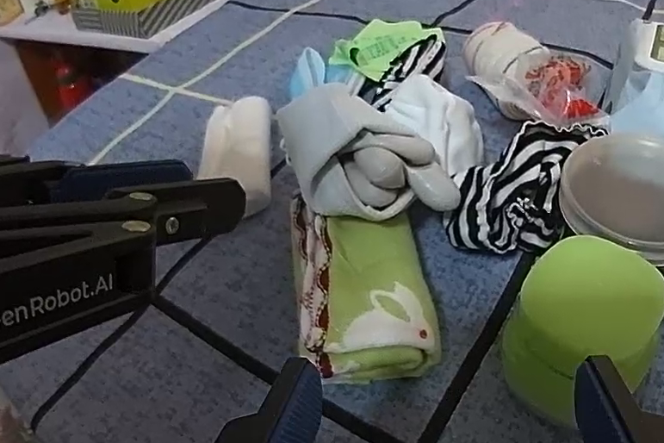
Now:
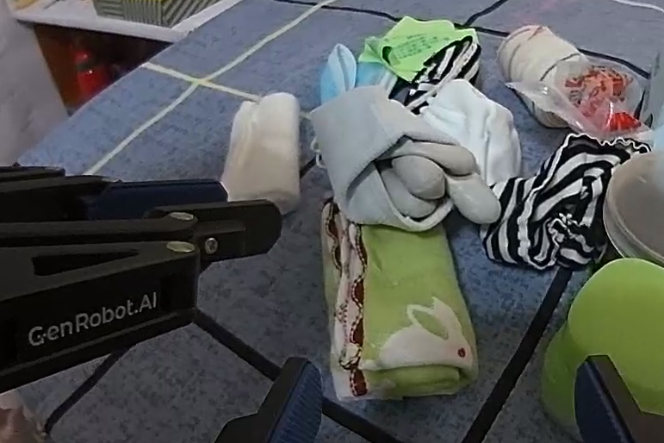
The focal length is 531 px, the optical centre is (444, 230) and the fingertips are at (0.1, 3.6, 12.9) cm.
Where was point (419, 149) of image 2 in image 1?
[378, 141]
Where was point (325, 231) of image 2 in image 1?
[294, 225]
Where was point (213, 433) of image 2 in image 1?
[194, 425]
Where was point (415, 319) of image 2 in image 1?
[378, 303]
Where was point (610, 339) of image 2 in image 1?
[569, 318]
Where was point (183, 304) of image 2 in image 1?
[141, 285]
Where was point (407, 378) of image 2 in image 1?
[370, 360]
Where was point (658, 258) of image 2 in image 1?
[612, 235]
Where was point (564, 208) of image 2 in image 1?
[522, 193]
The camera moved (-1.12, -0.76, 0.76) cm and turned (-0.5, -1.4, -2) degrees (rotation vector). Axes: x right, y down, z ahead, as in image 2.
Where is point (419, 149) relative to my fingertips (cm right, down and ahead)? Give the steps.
Match in image 1: (378, 141)
Lens distortion: small
Corrected for the turn = (378, 141) rotated by (0.5, 1.4, 2) degrees = (394, 134)
Parallax in x = 394 - 419 = -25 px
Pixels from centre = 394 - 444 = -50 px
Depth = (focal length * move right - pixels from centre * move ahead) / parallax = (531 * (-1.12) - (-50) * 0.76) / (-25) = (-594.72 - (-38)) / (-25) = -556.72 / (-25) = 22.3 cm
Right of the camera = (x - centre x) * depth / focal length = (419 - 444) * 22.3 / 531 = -1.0 cm
Down from the camera = (y - centre y) * depth / focal length = (149 - 230) * 22.3 / 531 = -3.4 cm
Offset = (right, down, depth) - fingertips = (-1.0, -3.4, 22.3) - (0.1, 3.6, 12.9) = (-1.1, -7.0, 9.4) cm
If I closed now, would that point be between the fingertips? no
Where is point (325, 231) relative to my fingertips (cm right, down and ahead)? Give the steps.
Match in image 1: (294, 225)
Lens distortion: too large to triangulate
Depth by eye: about 24.1 cm
Right of the camera = (x - centre x) * depth / focal length = (325 - 444) * 24.1 / 531 = -5.4 cm
Down from the camera = (y - centre y) * depth / focal length = (231 - 230) * 24.1 / 531 = 0.0 cm
Offset = (right, down, depth) - fingertips = (-5.4, 0.0, 24.1) - (0.1, 3.6, 12.9) = (-5.5, -3.6, 11.2) cm
If I closed now, would that point be between the fingertips? no
